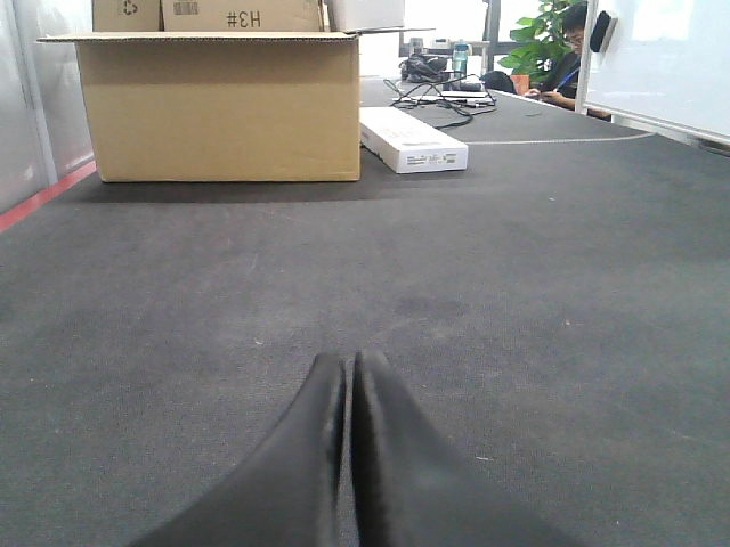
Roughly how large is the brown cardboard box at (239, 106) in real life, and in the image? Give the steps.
Real size ≈ 44.0 cm
Edge pixels: (86, 106), (358, 106)
Size in the image = 358 − 86 = 272 px
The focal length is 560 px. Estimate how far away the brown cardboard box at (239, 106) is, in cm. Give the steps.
Distance from the camera = focal length × real size / size in the image = 560 × 44.0 / 272 = 90.6 cm
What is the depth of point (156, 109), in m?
0.922
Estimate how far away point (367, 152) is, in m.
1.225
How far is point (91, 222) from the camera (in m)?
0.790
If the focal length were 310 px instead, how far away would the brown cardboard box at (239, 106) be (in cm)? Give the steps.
Distance from the camera = focal length × real size / size in the image = 310 × 44.0 / 272 = 50.1 cm
